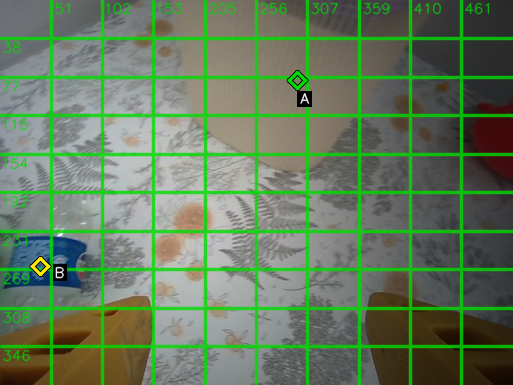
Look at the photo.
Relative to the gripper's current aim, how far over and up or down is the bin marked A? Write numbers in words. three centimetres right, four centimetres up
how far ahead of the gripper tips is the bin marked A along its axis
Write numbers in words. twenty centimetres
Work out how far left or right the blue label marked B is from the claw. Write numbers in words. eighteen centimetres left
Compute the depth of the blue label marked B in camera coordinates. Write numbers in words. twenty-five centimetres
